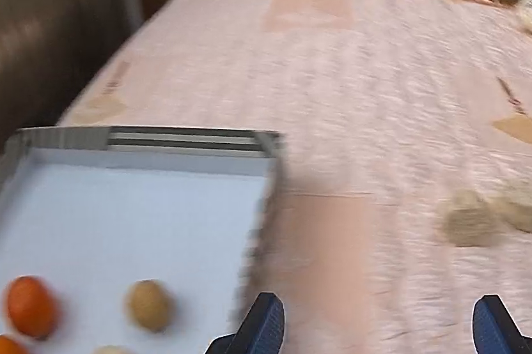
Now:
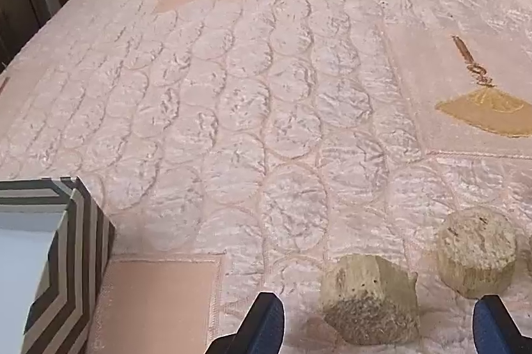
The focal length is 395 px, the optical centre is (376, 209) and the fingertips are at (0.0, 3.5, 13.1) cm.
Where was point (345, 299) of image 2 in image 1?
[460, 209]
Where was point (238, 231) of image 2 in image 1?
[378, 182]
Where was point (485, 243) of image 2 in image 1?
[527, 194]
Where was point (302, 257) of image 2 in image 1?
[421, 199]
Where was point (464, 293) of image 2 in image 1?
[515, 225]
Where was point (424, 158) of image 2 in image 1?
[485, 152]
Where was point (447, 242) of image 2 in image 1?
[506, 193]
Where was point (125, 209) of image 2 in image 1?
[293, 164]
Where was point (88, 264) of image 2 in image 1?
[281, 190]
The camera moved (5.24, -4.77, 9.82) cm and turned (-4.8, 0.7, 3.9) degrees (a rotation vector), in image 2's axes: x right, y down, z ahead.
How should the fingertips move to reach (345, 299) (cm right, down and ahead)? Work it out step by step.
Match in image 1: (460, 209)
Lens distortion: small
Without the rotation = (460, 209) rotated by (4.8, -0.7, -3.9) degrees = (454, 170)
Shift in y = 170 − 299 = -129 px
Pixels from centre = 170 − 209 = -39 px
Depth = (focal length × move down − pixels from centre × move ahead) ÷ shift = (395 × (-4.77) − (-39) × 9.82) ÷ (-129) = (-1884.15 − (-382.98)) ÷ (-129) = -1501.17 ÷ (-129) = 11.6 cm
Right of the camera = (x − centre x) × depth ÷ focal length = (345 − 376) × 11.6 ÷ 395 = -0.9 cm
Down from the camera = (y − centre y) × depth ÷ focal length = (299 − 209) × 11.6 ÷ 395 = 2.6 cm
From the fingertips = (right, down, depth) − fingertips = (-0.9, 2.6, 11.6) − (0.0, 3.5, 13.1) = (-0.9, -0.9, -1.5) cm
Is that point where the fingertips would close? maybe
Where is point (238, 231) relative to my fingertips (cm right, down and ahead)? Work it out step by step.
Match in image 1: (378, 182)
Lens distortion: small
Without the rotation = (378, 182) rotated by (4.8, -0.7, -3.9) degrees = (370, 149)
Shift in x = 370 − 238 = 132 px
Pixels from centre = 370 − 376 = -6 px
Depth = (focal length × move right − pixels from centre × move ahead) ÷ shift = (395 × 5.24 − (-6) × 9.82) ÷ 132 = (2069.8 − (-58.92)) ÷ 132 = 2128.72 ÷ 132 = 16.1 cm
Right of the camera ≈ -5.8 cm
Down from the camera ≈ 0.9 cm
From the fingertips = (right, down, depth) − fingertips = (-5.8, 0.9, 16.1) − (0.0, 3.5, 13.1) = (-5.8, -2.6, 3.0) cm
Is that point where the fingertips would close? no
